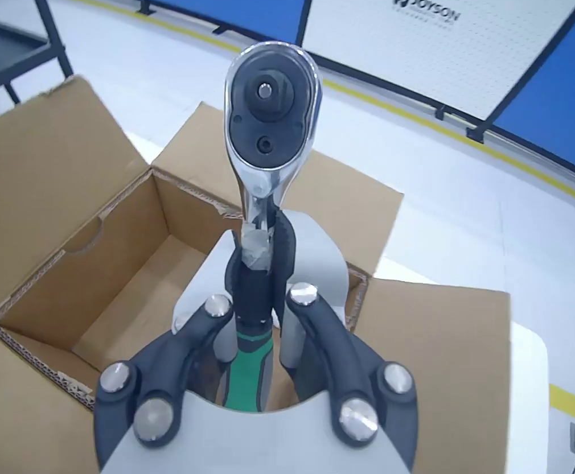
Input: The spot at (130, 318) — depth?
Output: 0.371 m
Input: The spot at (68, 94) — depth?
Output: 0.242 m
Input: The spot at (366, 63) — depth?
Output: 2.048 m
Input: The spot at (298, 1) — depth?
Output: 1.833 m
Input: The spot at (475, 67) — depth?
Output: 1.818 m
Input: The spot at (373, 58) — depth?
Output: 2.004 m
